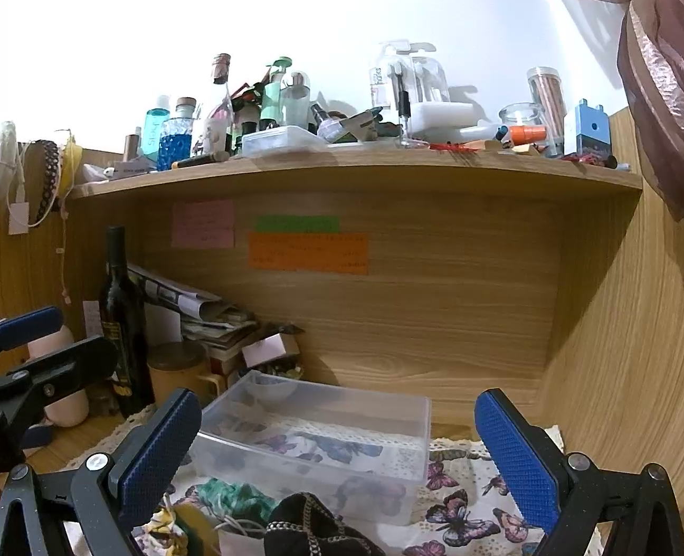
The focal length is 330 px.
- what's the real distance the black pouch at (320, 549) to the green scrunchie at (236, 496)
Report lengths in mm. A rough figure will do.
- Roughly 96 mm in a straight line.
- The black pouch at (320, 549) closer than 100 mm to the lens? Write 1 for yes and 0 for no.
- 0
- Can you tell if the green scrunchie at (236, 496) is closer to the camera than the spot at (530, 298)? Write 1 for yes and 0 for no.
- 1
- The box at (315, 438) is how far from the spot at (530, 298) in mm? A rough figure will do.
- Around 387 mm.
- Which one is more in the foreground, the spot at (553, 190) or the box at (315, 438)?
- The closer one is the spot at (553, 190).
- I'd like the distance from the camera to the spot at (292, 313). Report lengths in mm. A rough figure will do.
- It's roughly 543 mm from the lens.
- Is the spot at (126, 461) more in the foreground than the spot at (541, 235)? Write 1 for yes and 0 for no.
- 1
